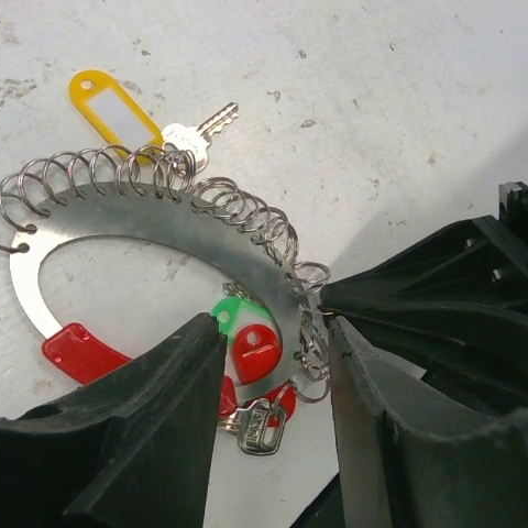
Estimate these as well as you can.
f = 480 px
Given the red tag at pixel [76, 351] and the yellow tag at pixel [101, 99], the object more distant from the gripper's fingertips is the yellow tag.
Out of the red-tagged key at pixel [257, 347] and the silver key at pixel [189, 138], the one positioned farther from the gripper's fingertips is the silver key.
